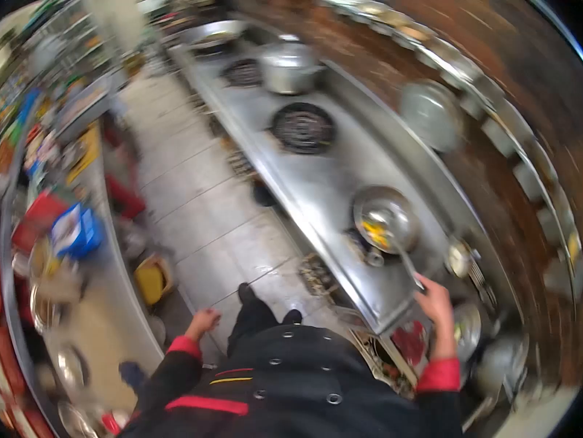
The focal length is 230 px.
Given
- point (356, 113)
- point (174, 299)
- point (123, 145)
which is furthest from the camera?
point (123, 145)

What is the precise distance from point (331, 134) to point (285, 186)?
0.395 metres

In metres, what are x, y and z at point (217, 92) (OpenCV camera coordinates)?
(-0.423, -0.739, 1.110)

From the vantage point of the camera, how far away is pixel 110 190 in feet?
3.726

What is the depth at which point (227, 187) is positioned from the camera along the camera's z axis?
1827mm

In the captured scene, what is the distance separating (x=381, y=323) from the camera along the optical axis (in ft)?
2.404

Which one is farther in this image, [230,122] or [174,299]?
[174,299]

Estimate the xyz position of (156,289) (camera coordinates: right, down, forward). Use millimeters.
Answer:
(-756, 400, 1052)

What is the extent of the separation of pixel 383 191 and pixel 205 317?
0.782 m

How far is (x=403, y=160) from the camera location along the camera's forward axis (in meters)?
1.002

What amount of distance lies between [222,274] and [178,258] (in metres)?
0.338

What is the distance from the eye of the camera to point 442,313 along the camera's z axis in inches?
16.04

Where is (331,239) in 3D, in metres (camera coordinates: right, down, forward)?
(0.150, 0.076, 0.838)

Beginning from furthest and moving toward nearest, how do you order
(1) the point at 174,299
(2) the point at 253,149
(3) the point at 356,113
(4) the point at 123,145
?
(4) the point at 123,145, (1) the point at 174,299, (3) the point at 356,113, (2) the point at 253,149

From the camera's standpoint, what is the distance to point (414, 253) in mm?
829

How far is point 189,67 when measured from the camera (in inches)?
48.56

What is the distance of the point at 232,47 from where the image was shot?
122.7cm

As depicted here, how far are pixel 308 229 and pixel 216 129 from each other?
1.025 metres

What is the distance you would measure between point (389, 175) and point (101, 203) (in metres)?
1.413

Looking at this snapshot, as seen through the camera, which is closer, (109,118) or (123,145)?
(109,118)

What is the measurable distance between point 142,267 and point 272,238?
930 mm

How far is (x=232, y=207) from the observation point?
1.722m
